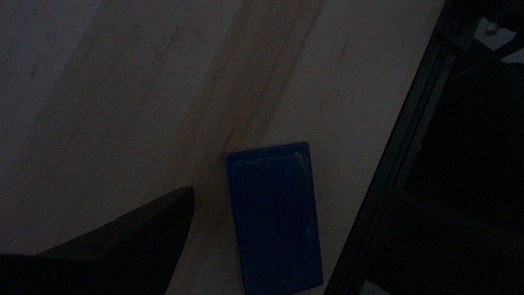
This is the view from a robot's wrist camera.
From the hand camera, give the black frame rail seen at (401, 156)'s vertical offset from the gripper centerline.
0.7 centimeters up
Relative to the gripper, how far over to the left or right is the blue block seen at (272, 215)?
0.7 centimeters to the left
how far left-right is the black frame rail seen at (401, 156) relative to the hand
5.9 centimeters to the right
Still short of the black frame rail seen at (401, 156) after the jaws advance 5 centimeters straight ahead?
nope
